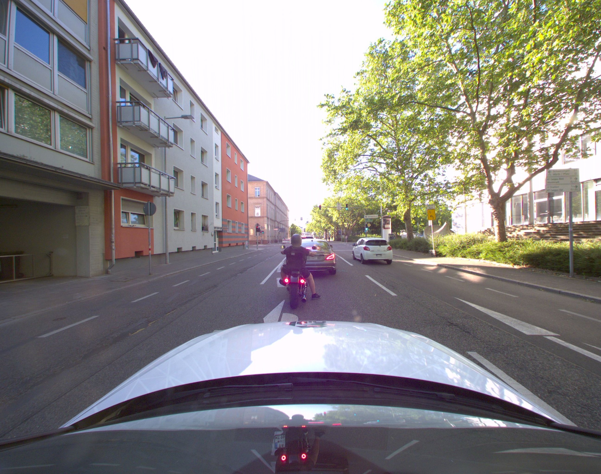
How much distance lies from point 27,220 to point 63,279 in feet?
11.1

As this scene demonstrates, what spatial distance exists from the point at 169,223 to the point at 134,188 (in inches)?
142

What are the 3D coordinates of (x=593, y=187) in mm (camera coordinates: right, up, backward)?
(22151, 3651, -17220)

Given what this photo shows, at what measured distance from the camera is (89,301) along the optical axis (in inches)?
239

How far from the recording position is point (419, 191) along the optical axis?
2366 centimetres

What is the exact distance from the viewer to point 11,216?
920cm

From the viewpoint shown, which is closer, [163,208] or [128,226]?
[128,226]

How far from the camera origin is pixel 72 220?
30.1 ft

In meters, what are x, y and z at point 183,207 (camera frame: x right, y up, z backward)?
(-8.33, 1.89, -15.49)

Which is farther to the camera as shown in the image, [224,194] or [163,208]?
[224,194]

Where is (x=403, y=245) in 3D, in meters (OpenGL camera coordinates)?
(9.20, -0.89, -21.05)

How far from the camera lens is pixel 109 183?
349 inches

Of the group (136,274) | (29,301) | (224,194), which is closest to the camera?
(29,301)

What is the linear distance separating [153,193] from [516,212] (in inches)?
1306

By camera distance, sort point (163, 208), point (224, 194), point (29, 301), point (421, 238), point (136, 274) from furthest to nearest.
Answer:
point (224, 194) → point (421, 238) → point (163, 208) → point (136, 274) → point (29, 301)

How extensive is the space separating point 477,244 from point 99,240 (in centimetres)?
1837

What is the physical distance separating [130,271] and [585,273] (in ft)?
57.6

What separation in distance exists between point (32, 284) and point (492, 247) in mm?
18461

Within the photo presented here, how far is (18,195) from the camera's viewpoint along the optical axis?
720 cm

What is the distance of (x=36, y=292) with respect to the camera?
6750 millimetres

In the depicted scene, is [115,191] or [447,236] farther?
[447,236]

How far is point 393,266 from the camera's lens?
1111cm

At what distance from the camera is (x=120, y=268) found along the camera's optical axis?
10.4m
